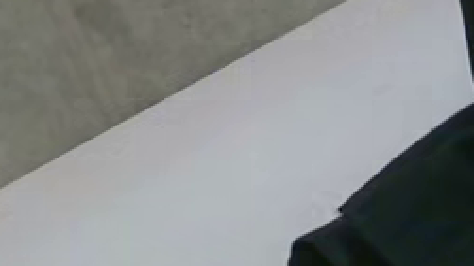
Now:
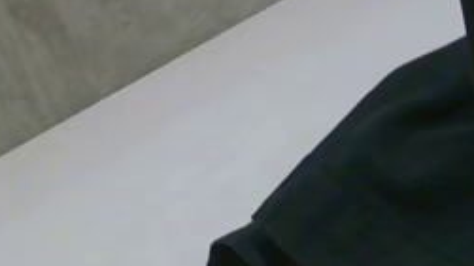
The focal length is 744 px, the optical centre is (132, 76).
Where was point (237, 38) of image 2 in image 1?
[297, 41]
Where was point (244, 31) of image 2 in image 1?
[304, 33]
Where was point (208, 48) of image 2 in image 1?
[268, 50]
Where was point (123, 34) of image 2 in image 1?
[185, 36]
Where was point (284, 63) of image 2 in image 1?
[348, 66]
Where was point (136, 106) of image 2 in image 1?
[199, 106]
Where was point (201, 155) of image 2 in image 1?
[270, 155]
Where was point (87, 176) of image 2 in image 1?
[155, 173]
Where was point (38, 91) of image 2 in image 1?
[102, 90]
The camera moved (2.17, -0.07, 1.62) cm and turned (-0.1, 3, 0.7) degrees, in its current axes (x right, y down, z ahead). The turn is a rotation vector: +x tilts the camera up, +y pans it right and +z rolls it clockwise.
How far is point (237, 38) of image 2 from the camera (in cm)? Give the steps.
In image 1: (297, 41)
Lens distortion: small
Corrected for the turn = (297, 41) rotated by (0.1, -3, -0.7) degrees = (256, 38)
Shift in x = 256 - 237 = 19 px
Pixels from centre = 256 - 132 = 124 px
Depth = (focal length * move right - pixels from centre * move ahead) / shift = (744 * 2.17 - 124 * 1.62) / 19 = (1614.48 - 200.88) / 19 = 1413.6 / 19 = 74.4 cm
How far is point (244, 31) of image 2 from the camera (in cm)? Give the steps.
In image 1: (304, 33)
Lens distortion: small
Corrected for the turn = (304, 33) rotated by (0.1, -3, -0.7) degrees = (263, 30)
Shift in x = 263 - 244 = 19 px
Pixels from centre = 263 - 132 = 131 px
Depth = (focal length * move right - pixels from centre * move ahead) / shift = (744 * 2.17 - 131 * 1.62) / 19 = (1614.48 - 212.22) / 19 = 1402.26 / 19 = 73.8 cm
